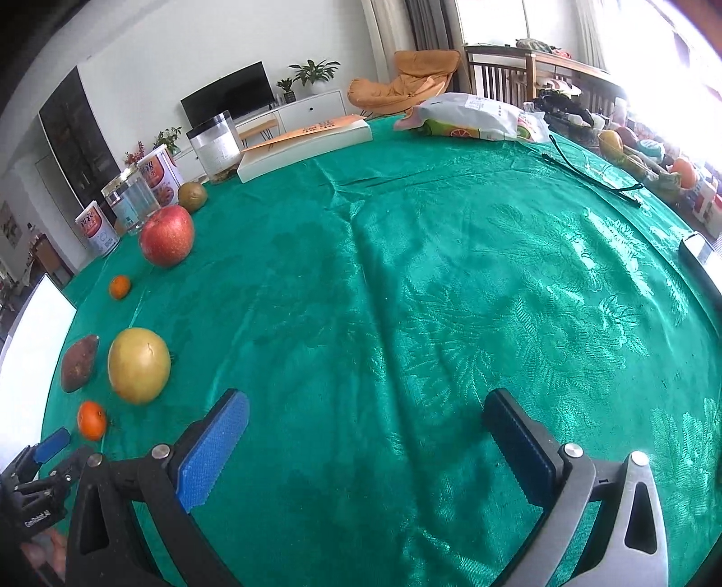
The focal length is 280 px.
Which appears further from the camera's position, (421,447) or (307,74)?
(307,74)

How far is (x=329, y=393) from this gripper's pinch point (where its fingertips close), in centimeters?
1.9

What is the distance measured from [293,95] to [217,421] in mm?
2977

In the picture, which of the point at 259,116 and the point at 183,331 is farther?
the point at 259,116

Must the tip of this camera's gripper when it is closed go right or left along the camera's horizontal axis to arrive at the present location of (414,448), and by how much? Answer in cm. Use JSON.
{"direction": "right", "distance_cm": 2.0}

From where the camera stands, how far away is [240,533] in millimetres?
91

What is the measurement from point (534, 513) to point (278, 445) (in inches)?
4.77

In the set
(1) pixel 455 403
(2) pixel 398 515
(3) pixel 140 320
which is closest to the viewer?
(2) pixel 398 515

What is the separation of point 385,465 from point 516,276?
128 mm

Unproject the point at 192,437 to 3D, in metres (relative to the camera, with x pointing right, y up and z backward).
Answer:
(-0.056, -0.041, -0.071)

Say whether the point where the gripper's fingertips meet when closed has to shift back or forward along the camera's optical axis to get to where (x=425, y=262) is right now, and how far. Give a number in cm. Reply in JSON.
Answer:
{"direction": "forward", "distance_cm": 4.3}

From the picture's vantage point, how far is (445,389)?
12.0 cm

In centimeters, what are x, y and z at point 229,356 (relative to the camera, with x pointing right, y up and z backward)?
(-8.5, -2.9, -15.8)

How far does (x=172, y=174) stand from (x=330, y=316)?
17.76 inches

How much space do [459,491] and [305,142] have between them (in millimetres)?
418

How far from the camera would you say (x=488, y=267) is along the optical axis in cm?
15.9

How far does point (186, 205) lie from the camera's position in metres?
0.32

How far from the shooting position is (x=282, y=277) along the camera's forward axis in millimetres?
193

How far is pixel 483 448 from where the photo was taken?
0.10 meters

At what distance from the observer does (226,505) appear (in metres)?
0.10

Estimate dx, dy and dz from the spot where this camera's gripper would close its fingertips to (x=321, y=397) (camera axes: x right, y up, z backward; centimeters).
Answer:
(-2.2, -0.6, -0.2)

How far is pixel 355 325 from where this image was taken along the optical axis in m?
0.15

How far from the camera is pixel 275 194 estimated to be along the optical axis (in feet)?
0.96

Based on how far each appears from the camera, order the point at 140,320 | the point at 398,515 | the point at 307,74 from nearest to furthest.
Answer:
the point at 398,515 < the point at 140,320 < the point at 307,74

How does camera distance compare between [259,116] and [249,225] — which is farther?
[259,116]

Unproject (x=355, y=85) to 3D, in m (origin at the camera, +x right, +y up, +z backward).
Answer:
(-0.065, 1.624, -1.517)

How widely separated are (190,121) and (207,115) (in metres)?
0.19
